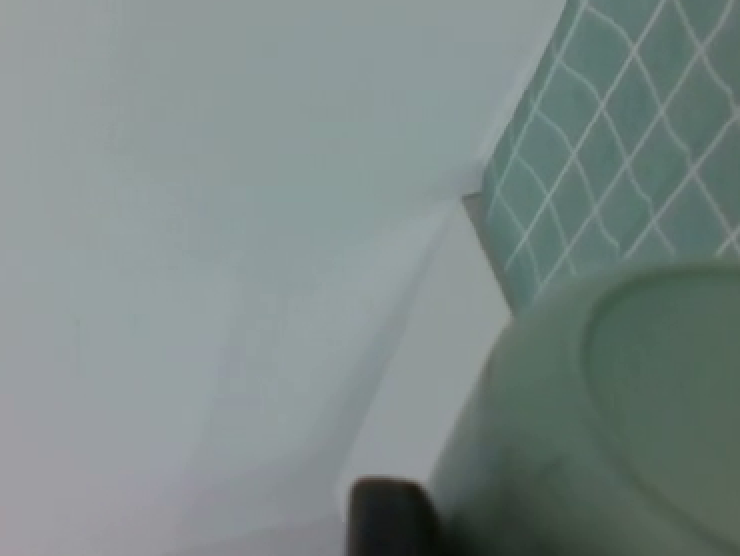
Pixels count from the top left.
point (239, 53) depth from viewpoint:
63.1cm
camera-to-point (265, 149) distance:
71.7cm
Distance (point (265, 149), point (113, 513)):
53.3cm
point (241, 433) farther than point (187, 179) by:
36.6cm
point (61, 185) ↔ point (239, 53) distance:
12.8cm
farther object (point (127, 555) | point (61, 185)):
point (127, 555)
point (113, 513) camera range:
112.3cm
